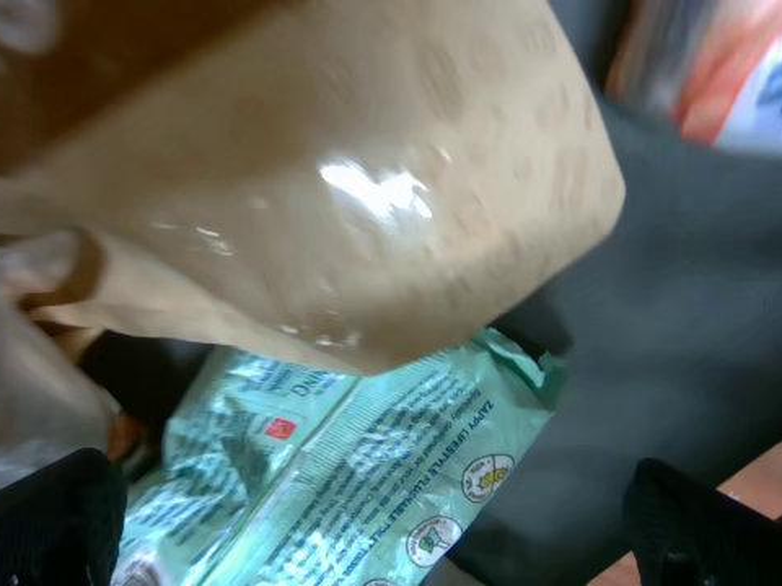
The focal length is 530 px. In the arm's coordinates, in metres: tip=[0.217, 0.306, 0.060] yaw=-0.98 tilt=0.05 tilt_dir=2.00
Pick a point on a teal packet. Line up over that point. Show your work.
Teal packet: pixel (267, 440)
Going straight down, the gripper lands at: (375, 362)
Error right in the picture ≈ -0.024 m
Error up in the picture ≈ -0.008 m
Picture right, in the arm's axes = (cos(yaw), sin(yaw)) = (cos(-0.98), sin(-0.98)) = (0.557, -0.830)
Picture up, in the arm's axes = (-sin(yaw), cos(yaw)) = (0.830, 0.557)
Move = error right · picture right + error up · picture up = -0.024 · (0.557, -0.830) + (-0.008) · (0.830, 0.557) = (-0.020, 0.015) m
Target = tip + move = (0.217, 0.306) + (-0.020, 0.015) = (0.197, 0.321) m
Length of the move = √((-0.020)² + 0.015²) = 0.025 m
Lined up to begin with (within 0.02 m)? 0.025 ≥ 0.02, so no
